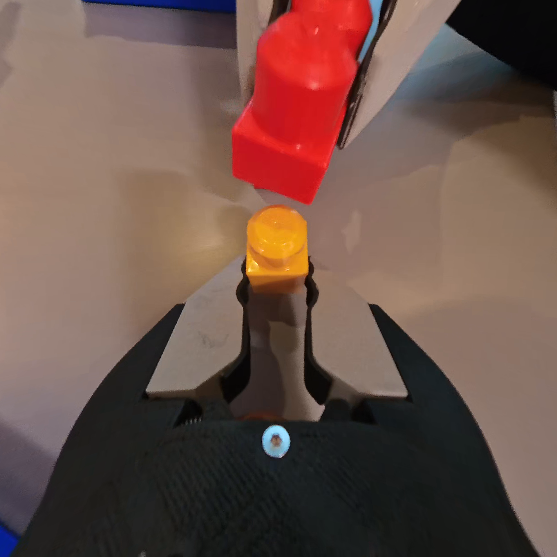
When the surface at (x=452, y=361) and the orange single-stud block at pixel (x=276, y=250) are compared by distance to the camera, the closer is the orange single-stud block at pixel (x=276, y=250).
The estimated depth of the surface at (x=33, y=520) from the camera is 43 mm.
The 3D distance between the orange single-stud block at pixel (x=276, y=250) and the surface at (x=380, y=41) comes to 73 mm.
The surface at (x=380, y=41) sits 70 mm from the camera.
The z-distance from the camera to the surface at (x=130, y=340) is 153 mm.
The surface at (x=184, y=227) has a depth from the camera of 174 mm.
